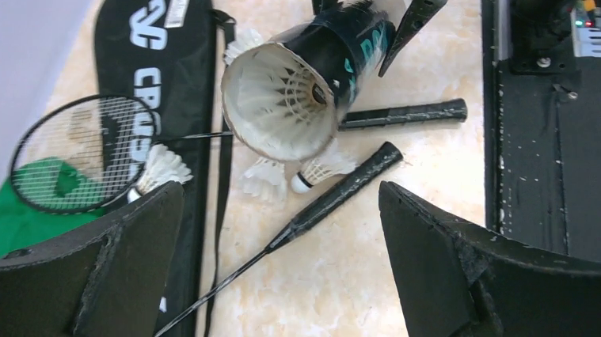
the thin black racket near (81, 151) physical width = 22.8 centimeters
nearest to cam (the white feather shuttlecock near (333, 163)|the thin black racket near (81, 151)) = the white feather shuttlecock
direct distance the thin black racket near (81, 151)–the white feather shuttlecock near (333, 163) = 38.8 centimeters
